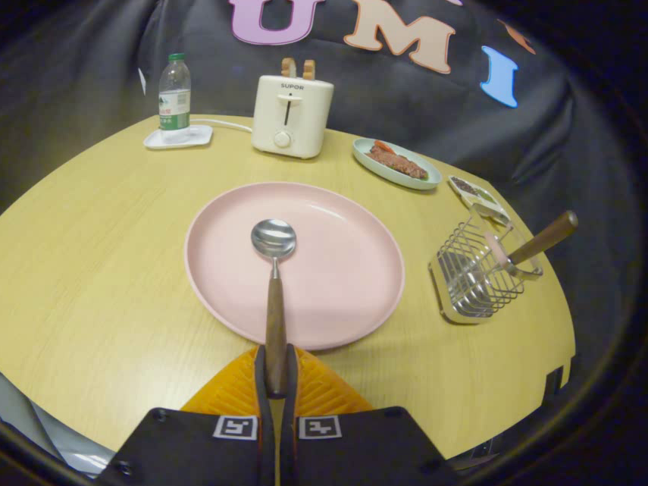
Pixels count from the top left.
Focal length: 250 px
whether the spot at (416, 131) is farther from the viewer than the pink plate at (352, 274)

Yes

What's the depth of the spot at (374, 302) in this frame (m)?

0.203

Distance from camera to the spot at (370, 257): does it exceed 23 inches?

No

